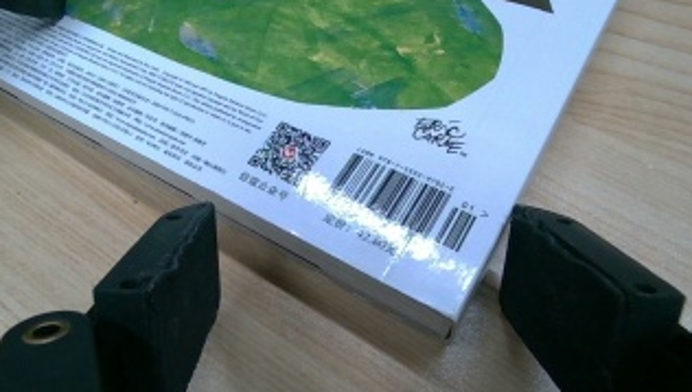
**Question:** Which of the spot at pixel [660, 167] and the spot at pixel [625, 27] is at the greater distance from the camera?
A. the spot at pixel [625, 27]
B. the spot at pixel [660, 167]
**Answer:** A.

**Question:** Which of the spot at pixel [9, 193] and the spot at pixel [684, 333] is at the greater distance from the camera?
A. the spot at pixel [9, 193]
B. the spot at pixel [684, 333]
**Answer:** A.

**Question:** the camera and the spot at pixel [154, 206] less than 21 cm apart?
A. No
B. Yes
**Answer:** B.

**Question:** How far off is the book near [318, 58] from whoever took this picture?
A. 11.9 cm
B. 26.1 cm
**Answer:** A.

